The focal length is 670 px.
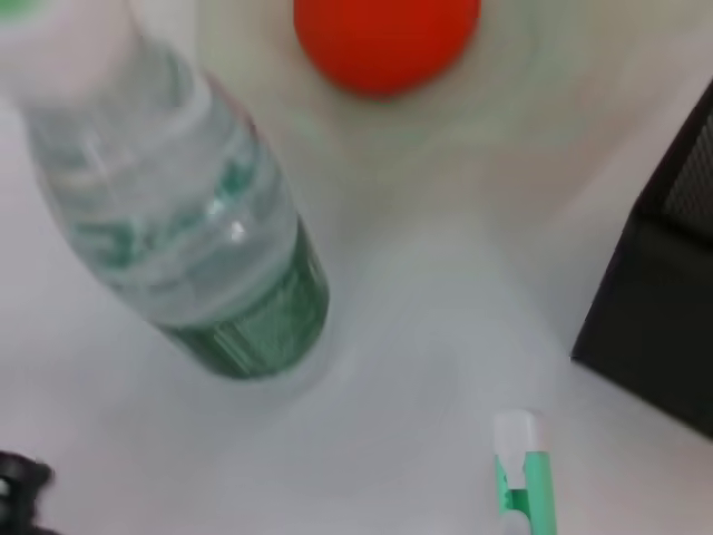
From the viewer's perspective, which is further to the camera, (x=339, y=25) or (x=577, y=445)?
(x=339, y=25)

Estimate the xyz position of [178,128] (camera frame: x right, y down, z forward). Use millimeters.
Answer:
(-43, -32, 156)

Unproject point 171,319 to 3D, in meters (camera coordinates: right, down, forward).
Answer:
(-0.056, 0.014, 0.195)

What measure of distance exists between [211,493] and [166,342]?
6.7 centimetres

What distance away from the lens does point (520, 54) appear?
0.324 metres

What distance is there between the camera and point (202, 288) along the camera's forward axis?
0.185 meters

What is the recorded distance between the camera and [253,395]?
27.4 cm

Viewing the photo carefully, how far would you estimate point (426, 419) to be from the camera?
0.261 metres

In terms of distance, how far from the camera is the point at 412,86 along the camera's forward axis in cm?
31.5

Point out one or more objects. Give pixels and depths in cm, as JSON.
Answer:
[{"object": "bottle", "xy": [212, 234], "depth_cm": 17.4}, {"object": "pen holder", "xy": [668, 324], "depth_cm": 19.4}]

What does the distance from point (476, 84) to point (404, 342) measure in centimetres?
13.1

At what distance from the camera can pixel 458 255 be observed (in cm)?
28.7

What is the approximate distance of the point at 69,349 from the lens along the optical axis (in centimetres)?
29.4

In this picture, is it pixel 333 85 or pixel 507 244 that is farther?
pixel 333 85

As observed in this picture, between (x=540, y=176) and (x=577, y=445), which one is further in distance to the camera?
(x=540, y=176)

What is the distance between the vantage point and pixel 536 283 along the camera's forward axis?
0.277 m

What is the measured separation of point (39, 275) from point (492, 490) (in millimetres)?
220

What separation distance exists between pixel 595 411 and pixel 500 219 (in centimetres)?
8.8
